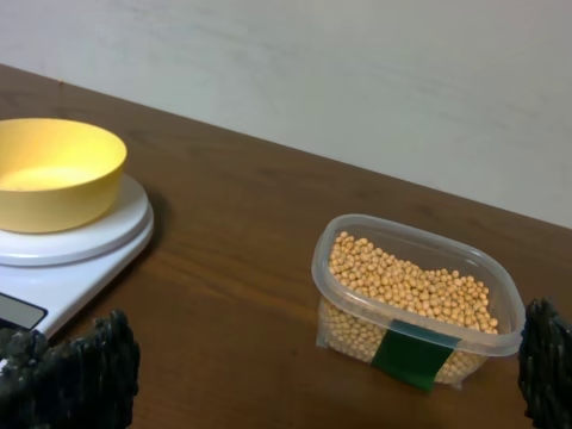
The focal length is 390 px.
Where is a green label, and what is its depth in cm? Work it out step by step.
Position in the image: (410, 358)
Edges: (384, 337), (441, 365)
Span in pixels = sqrt((441 - 384)^2 + (365 - 337)^2) = 64 px
Real span ≈ 4.6 cm
Depth = focal length * real span / span in pixels = 390 * 4.6 / 64 = 28.0 cm
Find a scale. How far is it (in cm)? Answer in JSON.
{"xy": [23, 279], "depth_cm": 26.6}
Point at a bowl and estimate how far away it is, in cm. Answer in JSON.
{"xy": [31, 168], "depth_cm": 33.1}
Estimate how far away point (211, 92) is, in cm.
59.2
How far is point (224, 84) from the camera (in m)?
0.58
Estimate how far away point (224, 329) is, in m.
0.29
